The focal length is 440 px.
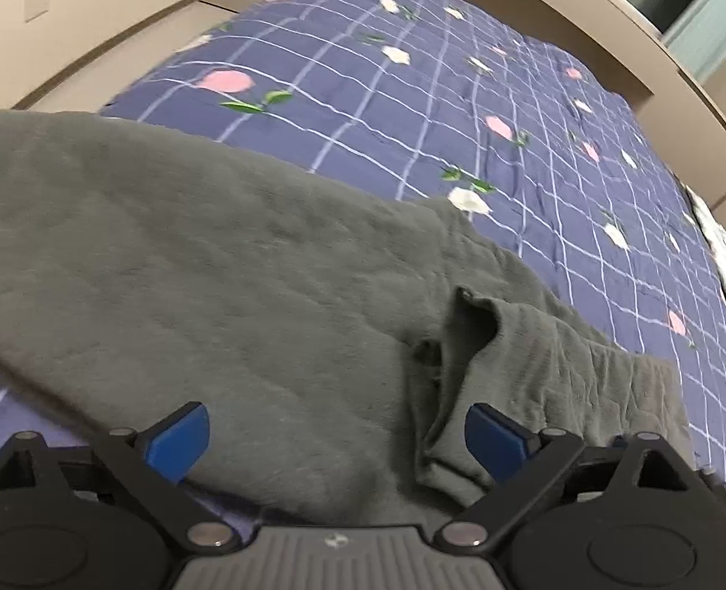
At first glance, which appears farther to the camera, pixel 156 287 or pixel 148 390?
pixel 156 287

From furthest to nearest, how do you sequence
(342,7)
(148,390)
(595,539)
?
(342,7) → (148,390) → (595,539)

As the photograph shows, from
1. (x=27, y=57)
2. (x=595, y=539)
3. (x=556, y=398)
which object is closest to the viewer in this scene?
(x=595, y=539)

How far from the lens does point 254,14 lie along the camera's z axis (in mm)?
462

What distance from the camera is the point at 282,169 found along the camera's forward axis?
0.799 feet

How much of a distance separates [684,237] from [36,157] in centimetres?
98.6

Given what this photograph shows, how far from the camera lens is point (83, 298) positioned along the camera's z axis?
169 mm

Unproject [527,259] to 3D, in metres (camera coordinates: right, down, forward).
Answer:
(0.150, -0.033, 0.374)

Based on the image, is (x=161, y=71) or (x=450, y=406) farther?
(x=161, y=71)

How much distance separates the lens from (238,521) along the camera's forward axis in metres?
0.166

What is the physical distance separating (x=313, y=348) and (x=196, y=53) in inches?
13.23

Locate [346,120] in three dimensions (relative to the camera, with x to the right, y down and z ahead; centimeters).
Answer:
(-1.4, -15.8, 36.9)

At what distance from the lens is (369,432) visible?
0.206 m

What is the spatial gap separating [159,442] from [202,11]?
6.136ft

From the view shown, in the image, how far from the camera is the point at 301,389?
0.203 m

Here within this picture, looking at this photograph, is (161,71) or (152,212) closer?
(152,212)

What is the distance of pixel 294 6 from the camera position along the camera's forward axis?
50.5cm

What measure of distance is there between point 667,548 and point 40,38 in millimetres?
1291

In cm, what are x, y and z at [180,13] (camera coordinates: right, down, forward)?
(-70.3, -112.2, 133.5)

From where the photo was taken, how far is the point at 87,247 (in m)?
0.180

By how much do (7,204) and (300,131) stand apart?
0.744ft

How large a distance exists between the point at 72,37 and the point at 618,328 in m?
1.386

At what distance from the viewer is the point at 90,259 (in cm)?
17.8
